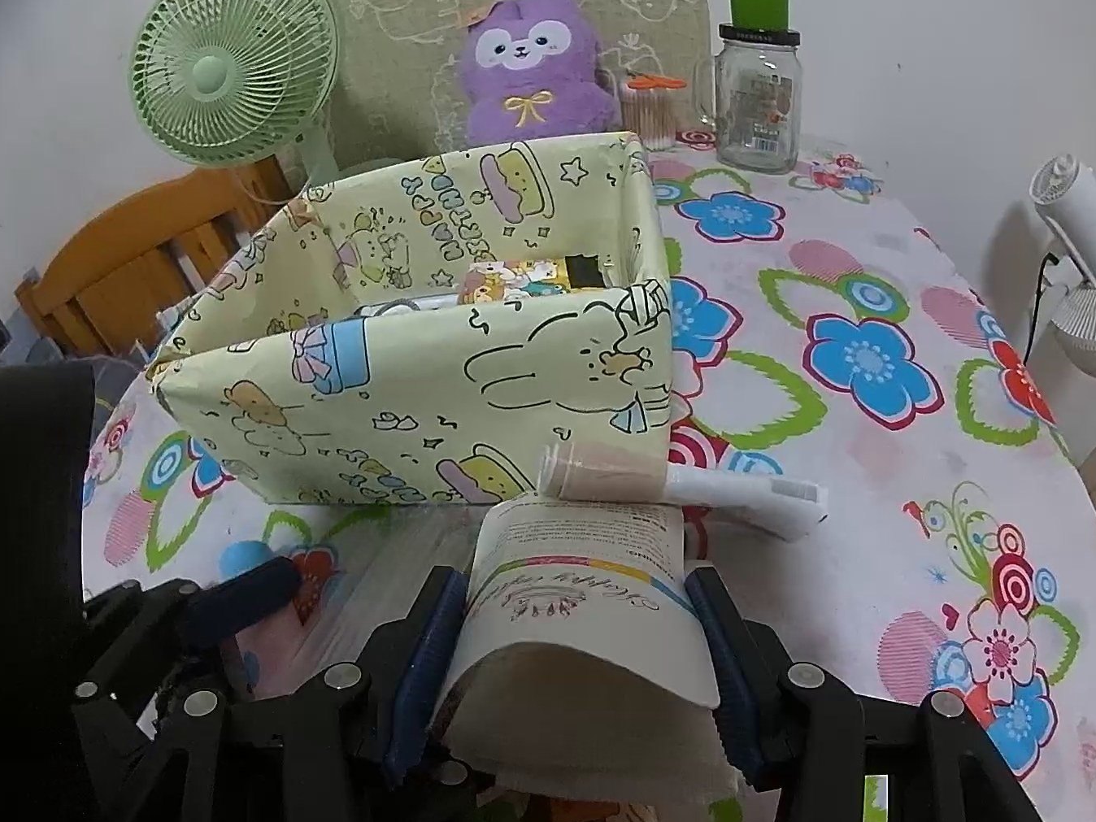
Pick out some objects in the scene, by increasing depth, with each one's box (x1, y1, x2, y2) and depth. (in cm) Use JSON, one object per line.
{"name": "yellow cartoon storage box", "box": [150, 133, 672, 504], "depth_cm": 14.2}
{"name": "rolled white plastic packet", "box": [537, 441, 829, 541], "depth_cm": 16.0}
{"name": "glass mason jar", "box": [714, 24, 802, 173], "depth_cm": 31.5}

